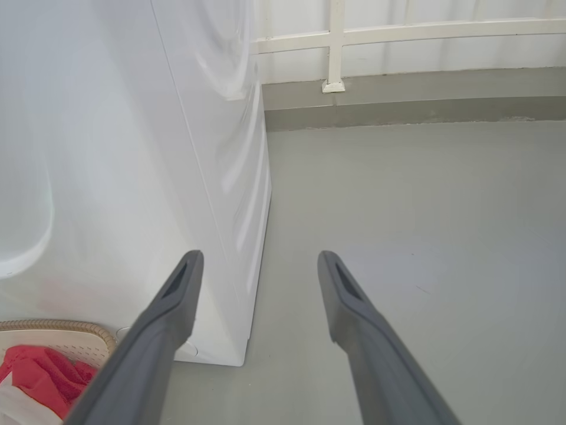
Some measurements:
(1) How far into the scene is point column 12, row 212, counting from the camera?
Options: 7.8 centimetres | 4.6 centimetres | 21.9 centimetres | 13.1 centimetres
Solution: 21.9 centimetres
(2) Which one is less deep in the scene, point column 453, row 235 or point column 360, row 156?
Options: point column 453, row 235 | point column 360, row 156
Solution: point column 453, row 235
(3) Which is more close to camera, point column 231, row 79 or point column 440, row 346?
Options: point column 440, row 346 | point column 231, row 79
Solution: point column 231, row 79
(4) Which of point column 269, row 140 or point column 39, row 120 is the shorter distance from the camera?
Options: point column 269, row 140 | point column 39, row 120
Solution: point column 39, row 120
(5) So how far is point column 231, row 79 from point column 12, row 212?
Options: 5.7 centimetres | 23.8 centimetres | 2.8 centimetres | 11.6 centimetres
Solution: 23.8 centimetres
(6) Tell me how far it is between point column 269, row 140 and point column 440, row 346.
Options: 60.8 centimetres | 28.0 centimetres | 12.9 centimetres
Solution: 60.8 centimetres
